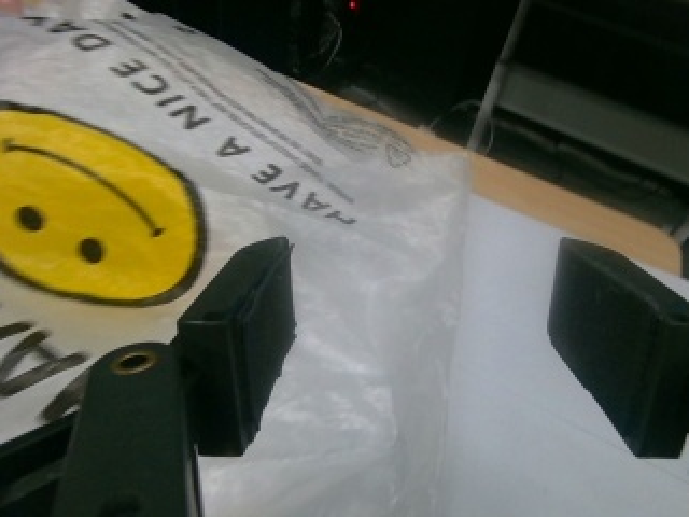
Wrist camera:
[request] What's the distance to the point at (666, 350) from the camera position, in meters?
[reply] 0.069 meters
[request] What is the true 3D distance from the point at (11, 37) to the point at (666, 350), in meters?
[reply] 0.306 meters
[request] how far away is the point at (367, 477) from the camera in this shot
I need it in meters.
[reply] 0.189 meters
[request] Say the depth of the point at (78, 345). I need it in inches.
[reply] 8.5 inches
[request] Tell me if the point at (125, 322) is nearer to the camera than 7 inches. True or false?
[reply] false
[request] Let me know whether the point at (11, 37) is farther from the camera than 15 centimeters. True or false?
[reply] true
